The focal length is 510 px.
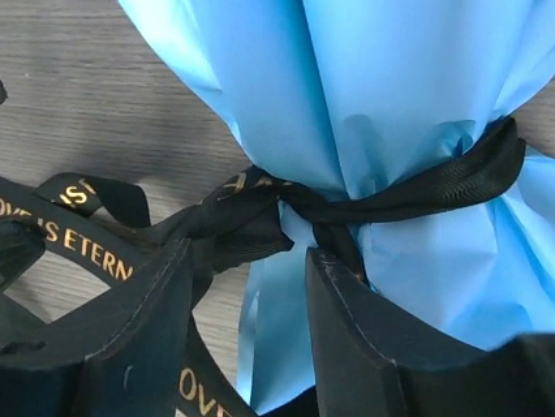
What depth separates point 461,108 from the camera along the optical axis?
116 millimetres

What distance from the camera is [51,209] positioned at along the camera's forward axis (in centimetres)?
23.1

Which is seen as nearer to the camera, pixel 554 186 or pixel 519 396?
pixel 519 396

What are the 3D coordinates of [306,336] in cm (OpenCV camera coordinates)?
(0.8, 3.8, 15.2)

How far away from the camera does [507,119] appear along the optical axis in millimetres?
131

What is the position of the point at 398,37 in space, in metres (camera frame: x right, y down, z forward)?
(0.026, -0.037, 0.109)

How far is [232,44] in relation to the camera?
0.116 metres

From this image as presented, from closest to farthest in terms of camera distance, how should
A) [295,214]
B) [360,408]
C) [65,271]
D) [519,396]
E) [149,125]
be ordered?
[519,396]
[360,408]
[295,214]
[149,125]
[65,271]

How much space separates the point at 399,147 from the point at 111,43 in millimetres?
140

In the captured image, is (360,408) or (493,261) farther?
(493,261)

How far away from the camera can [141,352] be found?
0.082 meters

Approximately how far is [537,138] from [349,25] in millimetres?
92

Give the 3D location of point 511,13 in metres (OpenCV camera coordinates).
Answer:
(0.048, -0.040, 0.106)

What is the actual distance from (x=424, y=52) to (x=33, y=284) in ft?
0.746

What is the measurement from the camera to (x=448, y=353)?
0.075m

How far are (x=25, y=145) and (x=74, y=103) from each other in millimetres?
37

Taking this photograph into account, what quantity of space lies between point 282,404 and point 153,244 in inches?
3.67

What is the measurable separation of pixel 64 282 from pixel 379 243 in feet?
0.578

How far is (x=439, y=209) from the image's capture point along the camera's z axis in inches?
5.16

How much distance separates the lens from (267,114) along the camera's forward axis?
125mm

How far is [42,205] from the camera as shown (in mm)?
232

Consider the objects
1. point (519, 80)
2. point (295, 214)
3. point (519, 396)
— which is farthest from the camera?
point (295, 214)

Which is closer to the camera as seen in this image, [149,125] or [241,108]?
[241,108]
